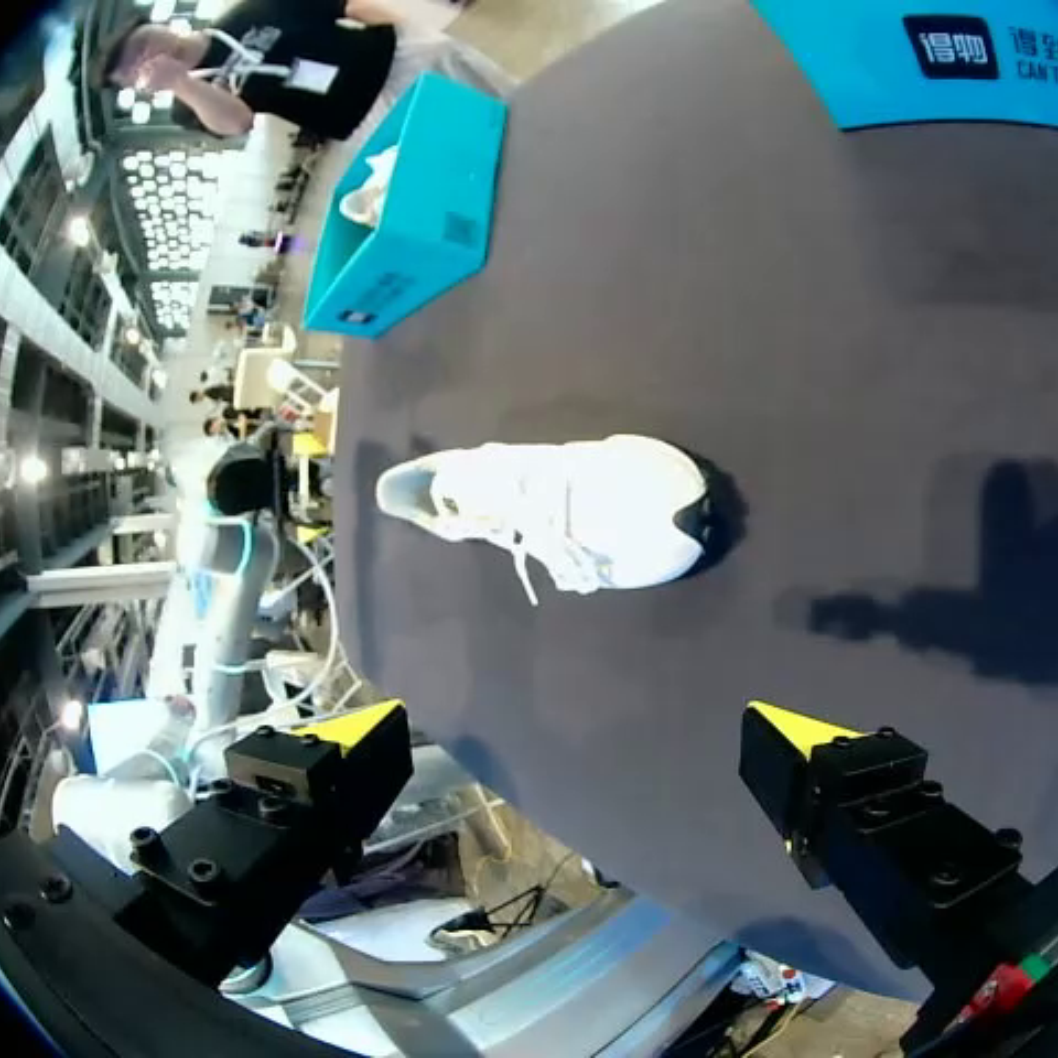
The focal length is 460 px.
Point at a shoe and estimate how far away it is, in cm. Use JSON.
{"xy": [558, 508], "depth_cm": 28.5}
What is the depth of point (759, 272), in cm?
25.1
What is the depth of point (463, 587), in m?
0.524
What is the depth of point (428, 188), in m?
0.392
